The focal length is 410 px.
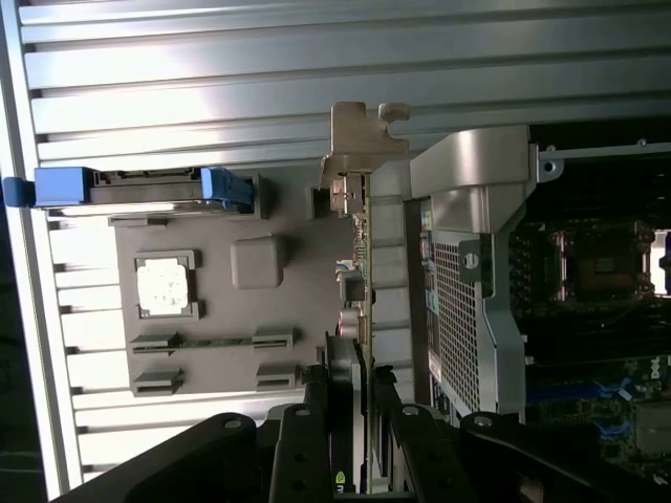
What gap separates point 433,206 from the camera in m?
0.334

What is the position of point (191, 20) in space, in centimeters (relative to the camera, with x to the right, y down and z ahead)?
(-13.1, -21.7, 37.5)

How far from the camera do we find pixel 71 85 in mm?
378

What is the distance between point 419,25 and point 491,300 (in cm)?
27.6

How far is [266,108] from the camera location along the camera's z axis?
381 mm

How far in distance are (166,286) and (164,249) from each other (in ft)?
0.118

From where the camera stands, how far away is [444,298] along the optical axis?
321 millimetres

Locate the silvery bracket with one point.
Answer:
(355, 137)

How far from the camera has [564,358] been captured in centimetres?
36.7

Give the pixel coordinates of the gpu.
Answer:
(364, 304)

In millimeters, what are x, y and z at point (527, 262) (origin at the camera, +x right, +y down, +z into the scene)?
(176, 5, 374)

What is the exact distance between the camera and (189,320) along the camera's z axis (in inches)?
14.82

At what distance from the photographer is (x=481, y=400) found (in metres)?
0.255

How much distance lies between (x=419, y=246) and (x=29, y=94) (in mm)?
387

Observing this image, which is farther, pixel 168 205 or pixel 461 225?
pixel 461 225

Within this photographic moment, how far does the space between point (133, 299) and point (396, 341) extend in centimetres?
25.0

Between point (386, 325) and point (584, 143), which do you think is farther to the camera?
point (386, 325)

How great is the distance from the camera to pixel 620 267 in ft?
1.233

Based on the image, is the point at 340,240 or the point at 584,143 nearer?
the point at 584,143
